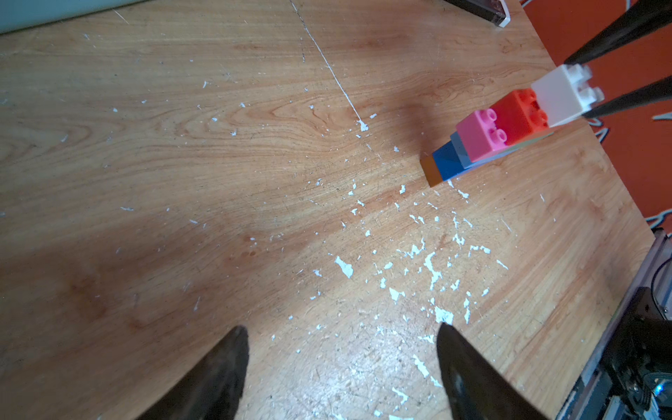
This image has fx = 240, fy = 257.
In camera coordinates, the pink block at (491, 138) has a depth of 0.178 m.
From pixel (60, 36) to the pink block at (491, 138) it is 0.323 m.
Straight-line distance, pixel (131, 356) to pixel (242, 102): 0.186 m.
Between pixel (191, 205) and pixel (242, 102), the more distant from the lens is pixel (242, 102).
